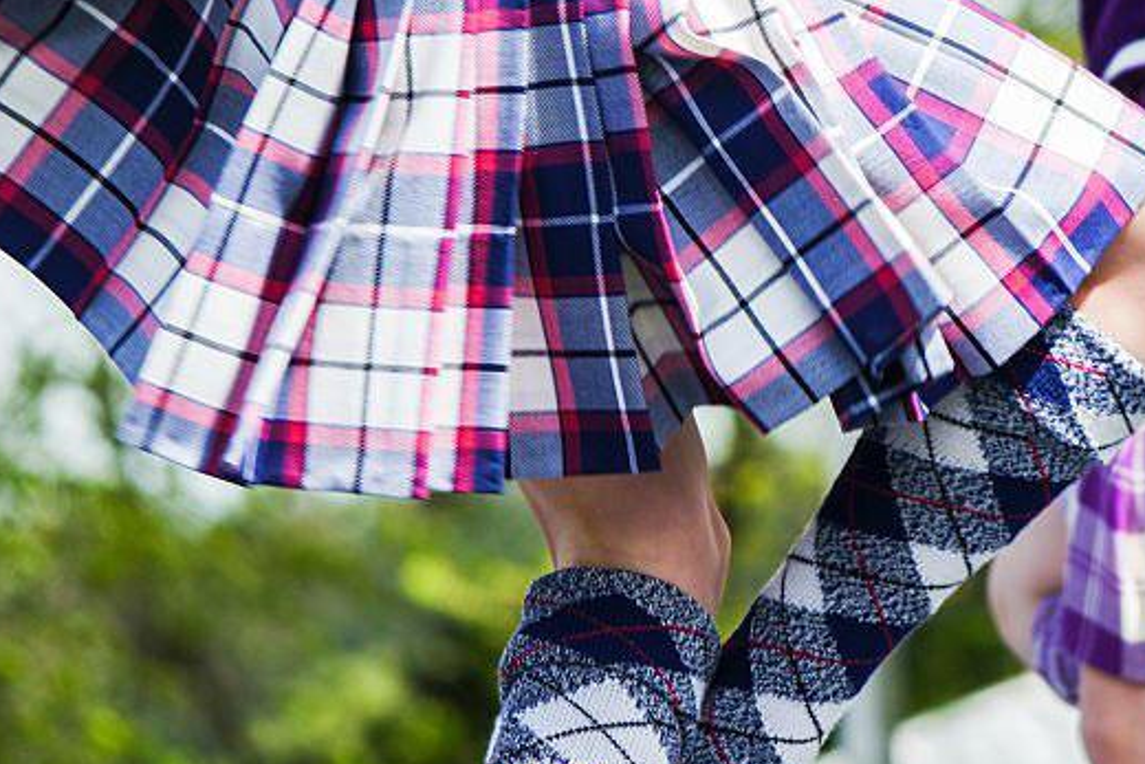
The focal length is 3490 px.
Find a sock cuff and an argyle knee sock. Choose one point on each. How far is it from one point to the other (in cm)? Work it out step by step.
Sock cuff: at (617, 621), depth ≈ 175.7 cm
Argyle knee sock: at (895, 569), depth ≈ 175.8 cm
Difference across the image ≈ 14.2 cm
Depth difference = 175.8 − 175.7 = 0.1 cm
Total distance = √(difference across the image² + depth difference²) = √(14.2² + 0.1²) = 14.2 cm
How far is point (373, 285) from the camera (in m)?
1.62
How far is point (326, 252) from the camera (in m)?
1.62
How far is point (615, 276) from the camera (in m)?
1.67
